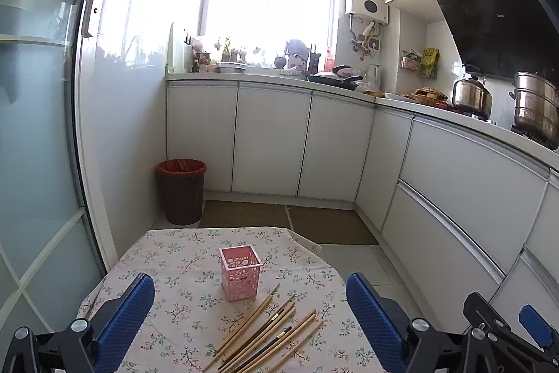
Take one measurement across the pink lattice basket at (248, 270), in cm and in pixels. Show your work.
Actual span ≈ 12.0 cm
Edges: (240, 246), (243, 298)
Span in the image = √((243 − 240)² + (298 − 246)²) = 52 px
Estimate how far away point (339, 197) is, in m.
1.49
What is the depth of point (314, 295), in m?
0.54
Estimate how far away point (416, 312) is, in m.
0.77
